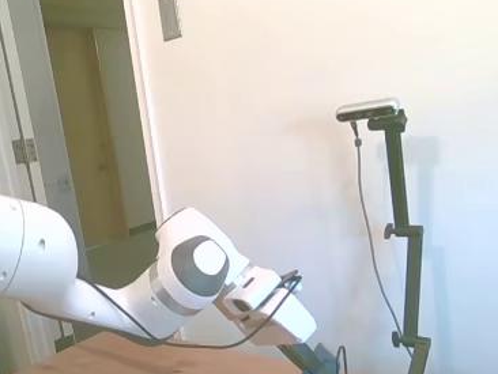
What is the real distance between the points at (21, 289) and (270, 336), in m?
0.398
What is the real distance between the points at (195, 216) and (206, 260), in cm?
9.9
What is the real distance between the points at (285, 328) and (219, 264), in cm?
12.5
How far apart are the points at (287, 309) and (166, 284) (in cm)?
17.1
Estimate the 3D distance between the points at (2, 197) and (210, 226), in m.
0.330
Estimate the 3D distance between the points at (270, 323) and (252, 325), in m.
0.077
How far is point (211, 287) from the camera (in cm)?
70.9
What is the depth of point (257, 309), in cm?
74.7
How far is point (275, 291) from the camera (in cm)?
75.3
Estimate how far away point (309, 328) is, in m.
0.735
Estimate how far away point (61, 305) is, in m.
0.641
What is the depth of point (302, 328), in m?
0.733
